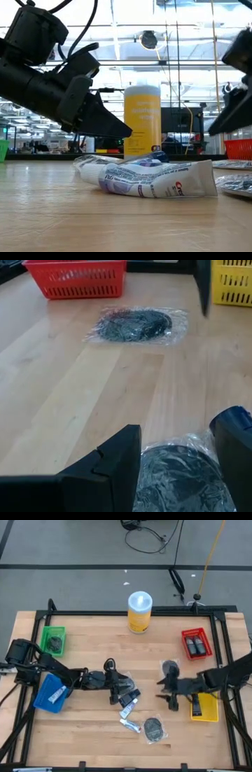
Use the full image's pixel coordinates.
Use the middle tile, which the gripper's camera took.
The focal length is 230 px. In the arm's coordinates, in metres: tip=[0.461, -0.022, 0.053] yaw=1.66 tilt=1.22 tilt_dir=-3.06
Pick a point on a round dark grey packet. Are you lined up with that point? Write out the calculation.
Round dark grey packet: at (174, 469)
Where the gripper would land if it went straight down: (171, 480)
Gap right in the image ≈ 0.003 m
Gap up in the image ≈ 0.008 m
Image right, in the arm's axes = (cos(yaw), sin(yaw)) = (cos(1.66), sin(1.66)) = (-0.089, 0.996)
Image up, in the arm's axes = (-sin(yaw), cos(yaw)) = (-0.996, -0.089)
Move = gap right * image right + gap up * image up = 0.003 * (-0.089, 0.996) + 0.008 * (-0.996, -0.089) = (-0.008, 0.002) m
Target = tip + move = (0.461, -0.022) + (-0.008, 0.002) = (0.453, -0.020) m
Distance to move = sqrt((-0.008)^2 + 0.002^2) = 0.008 m
Lined up (within 0.02 m)? 0.008 < 0.02, so yes
